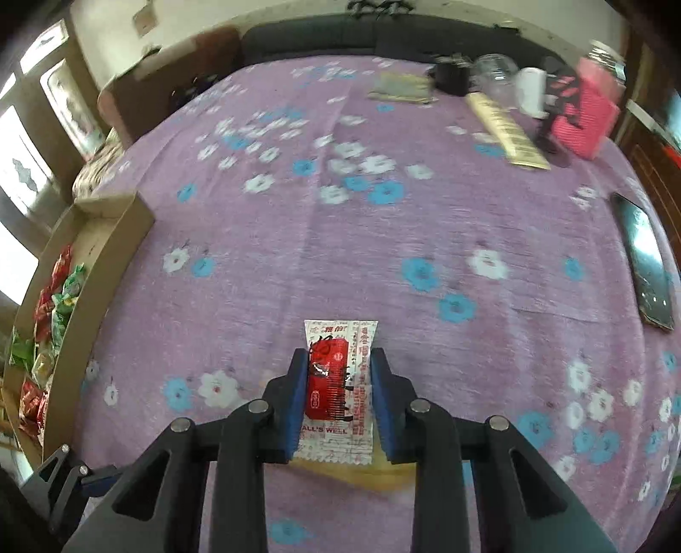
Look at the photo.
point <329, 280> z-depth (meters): 0.16
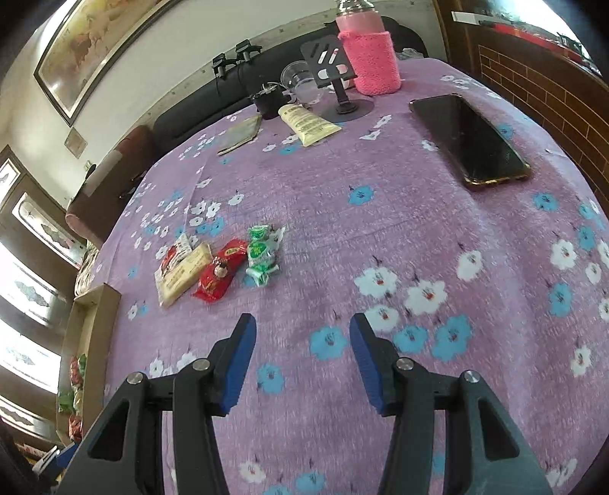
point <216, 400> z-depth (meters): 0.06
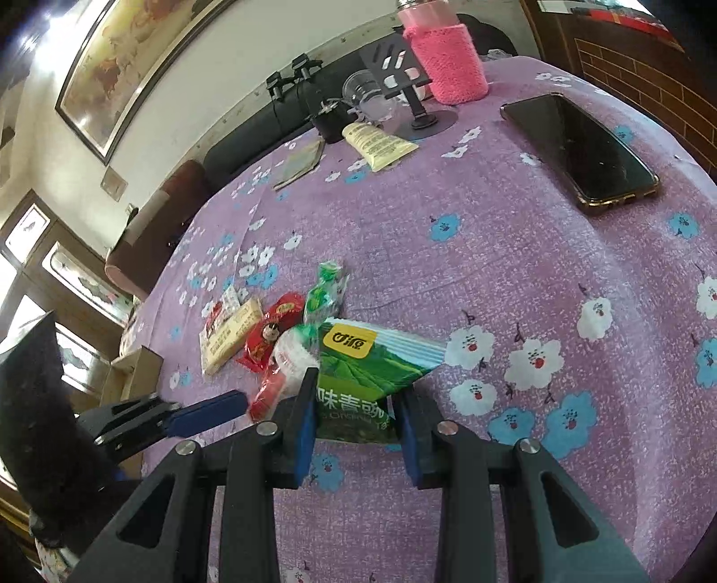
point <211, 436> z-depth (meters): 0.18
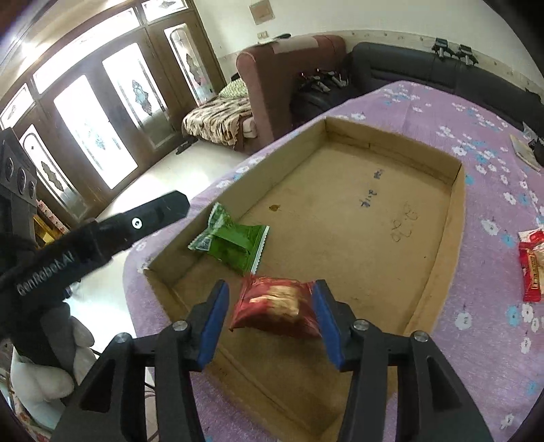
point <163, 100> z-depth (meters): 2.16
